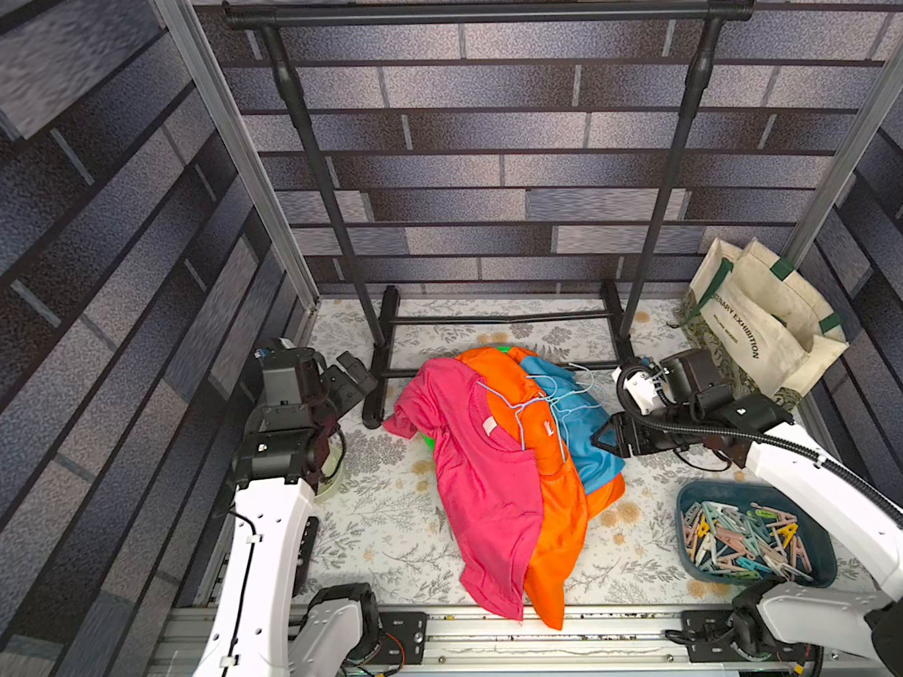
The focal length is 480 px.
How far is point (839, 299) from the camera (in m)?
1.009
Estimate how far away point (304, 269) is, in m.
1.190
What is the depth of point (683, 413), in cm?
66.1
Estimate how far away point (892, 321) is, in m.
0.867
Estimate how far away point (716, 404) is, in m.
0.620
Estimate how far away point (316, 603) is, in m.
0.647
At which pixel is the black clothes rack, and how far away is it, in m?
(615, 319), 1.151 m
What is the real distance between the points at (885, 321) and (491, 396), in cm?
74.0
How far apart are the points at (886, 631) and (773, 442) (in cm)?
18.7
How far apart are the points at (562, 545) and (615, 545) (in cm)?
14.1
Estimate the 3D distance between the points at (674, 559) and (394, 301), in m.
0.832
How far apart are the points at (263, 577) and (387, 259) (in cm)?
87.6
